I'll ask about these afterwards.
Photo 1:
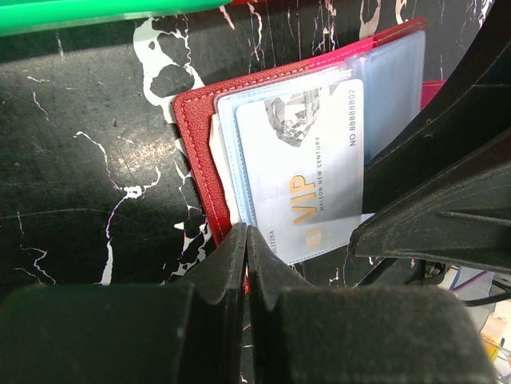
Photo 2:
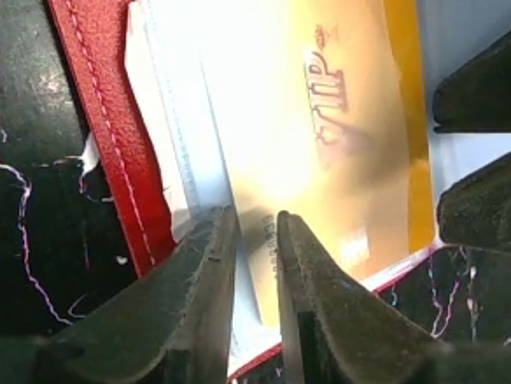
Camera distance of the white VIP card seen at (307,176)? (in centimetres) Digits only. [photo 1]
14
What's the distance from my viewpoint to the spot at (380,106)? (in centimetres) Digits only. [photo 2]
16
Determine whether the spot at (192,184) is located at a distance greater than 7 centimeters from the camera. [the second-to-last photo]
yes
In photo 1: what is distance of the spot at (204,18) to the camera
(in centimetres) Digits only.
12
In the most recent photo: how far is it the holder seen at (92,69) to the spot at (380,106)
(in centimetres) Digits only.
7
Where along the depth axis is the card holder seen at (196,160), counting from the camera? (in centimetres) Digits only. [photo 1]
13
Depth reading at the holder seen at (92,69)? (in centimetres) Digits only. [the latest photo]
13
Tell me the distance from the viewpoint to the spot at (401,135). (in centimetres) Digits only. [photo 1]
15
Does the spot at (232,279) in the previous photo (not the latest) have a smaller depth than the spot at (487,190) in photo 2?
yes
